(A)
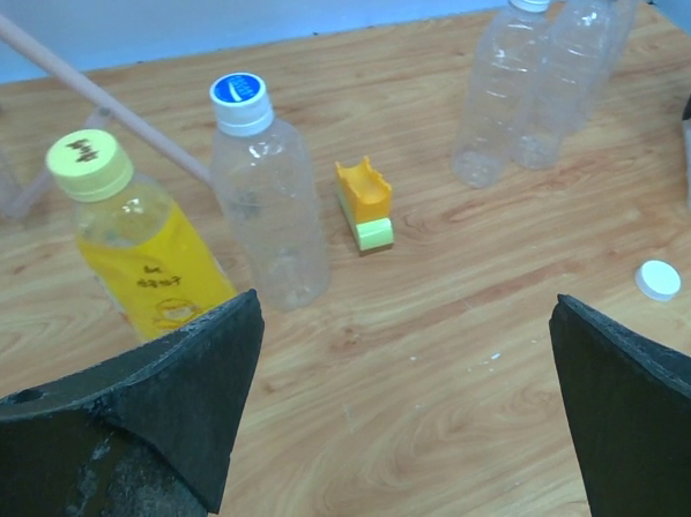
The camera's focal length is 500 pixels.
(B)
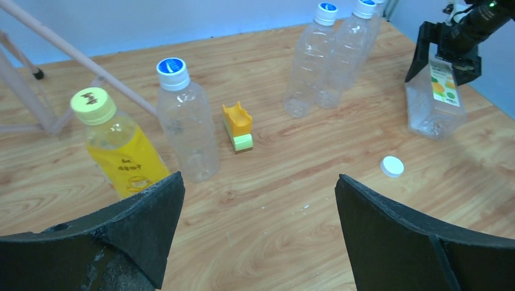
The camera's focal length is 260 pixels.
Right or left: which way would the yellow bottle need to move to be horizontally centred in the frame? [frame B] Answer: right
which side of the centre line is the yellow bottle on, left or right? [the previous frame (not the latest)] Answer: left
